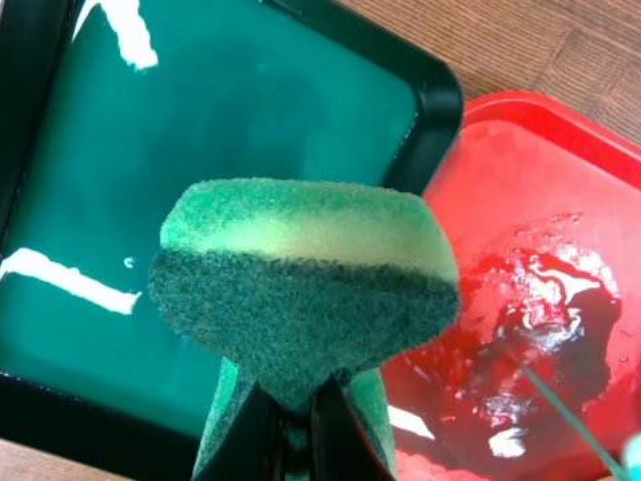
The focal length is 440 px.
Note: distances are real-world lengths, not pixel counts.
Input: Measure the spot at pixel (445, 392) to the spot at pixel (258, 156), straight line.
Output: about 194 millimetres
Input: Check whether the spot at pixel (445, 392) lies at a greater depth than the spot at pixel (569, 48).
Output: yes
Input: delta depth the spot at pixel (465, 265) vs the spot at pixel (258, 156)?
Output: about 34 millimetres
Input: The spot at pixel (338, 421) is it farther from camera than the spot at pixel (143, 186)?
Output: no
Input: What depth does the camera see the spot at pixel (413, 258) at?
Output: about 75 millimetres
